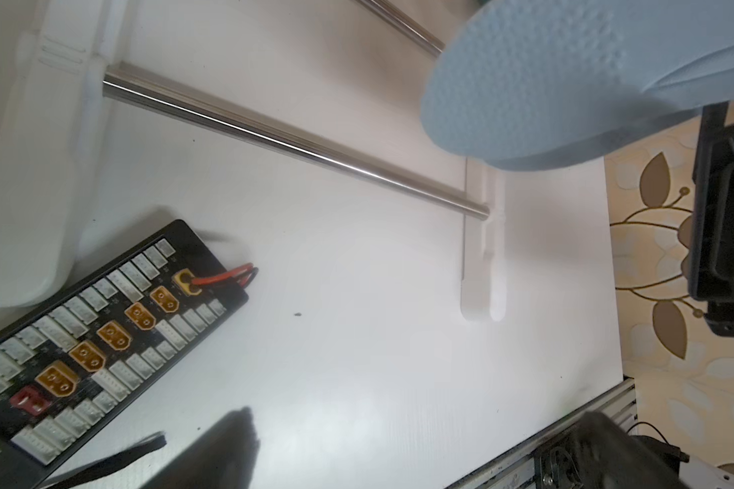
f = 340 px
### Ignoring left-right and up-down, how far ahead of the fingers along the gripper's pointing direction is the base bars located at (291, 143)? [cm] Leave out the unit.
22.3

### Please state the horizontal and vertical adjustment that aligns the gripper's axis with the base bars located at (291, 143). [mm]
106 left; 28 up

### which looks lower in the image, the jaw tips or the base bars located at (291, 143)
the jaw tips

